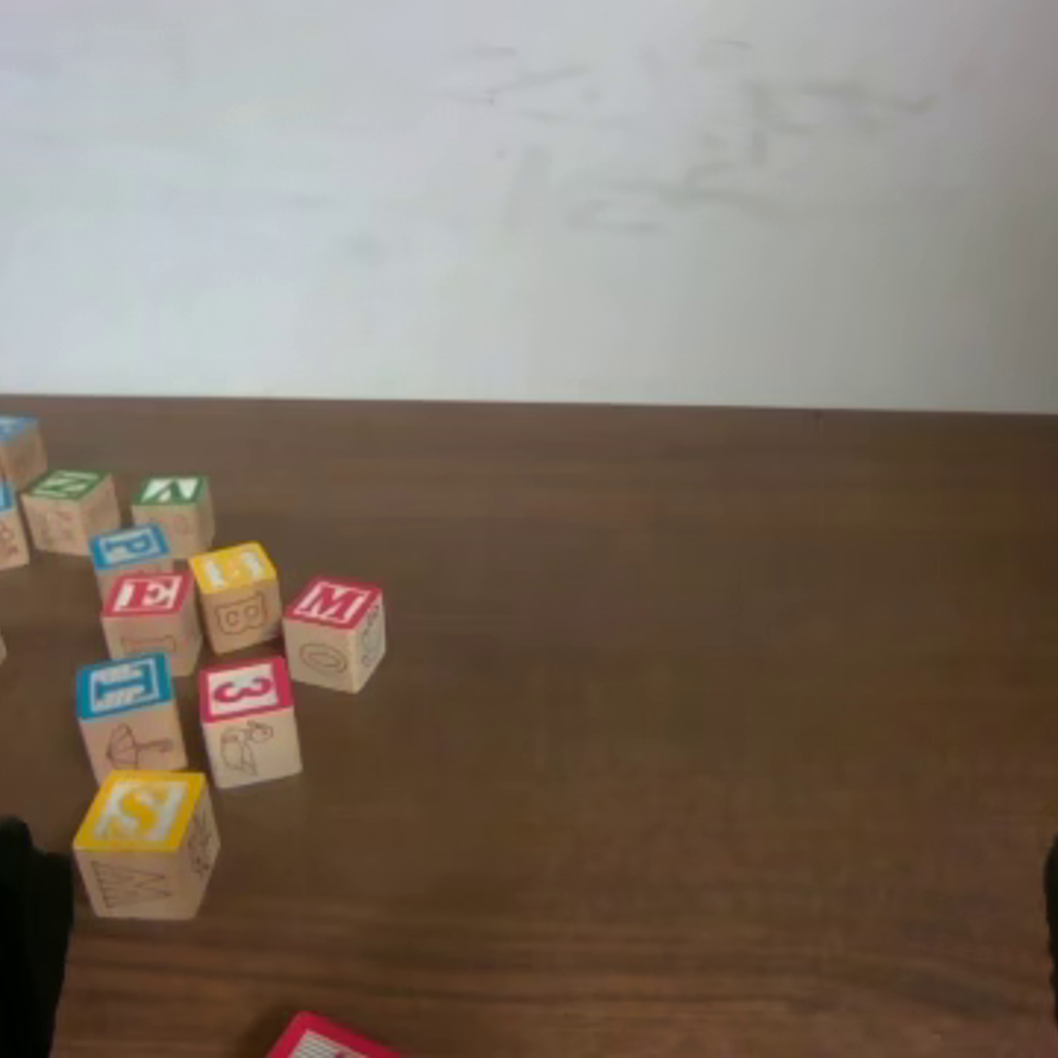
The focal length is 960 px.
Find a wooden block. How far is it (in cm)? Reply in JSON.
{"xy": [148, 841], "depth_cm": 27.2}
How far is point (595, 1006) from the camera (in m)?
0.262
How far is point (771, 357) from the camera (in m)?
0.620
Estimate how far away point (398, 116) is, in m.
0.546
